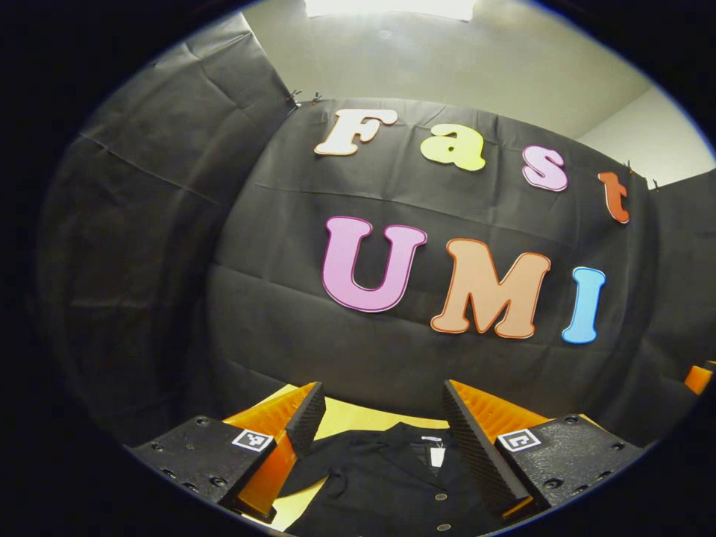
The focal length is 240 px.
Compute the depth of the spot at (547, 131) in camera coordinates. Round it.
72 cm.
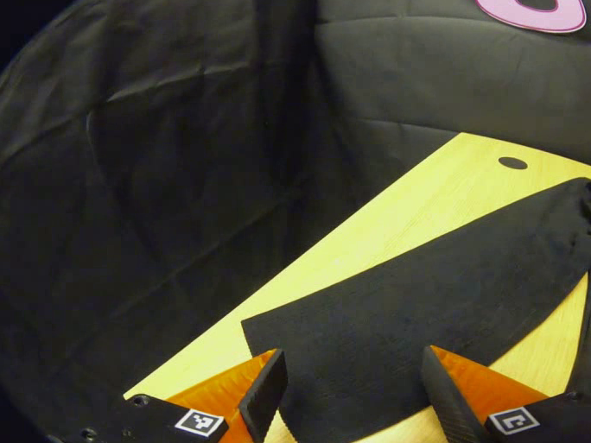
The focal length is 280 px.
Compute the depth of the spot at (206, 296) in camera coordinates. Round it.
55 cm.
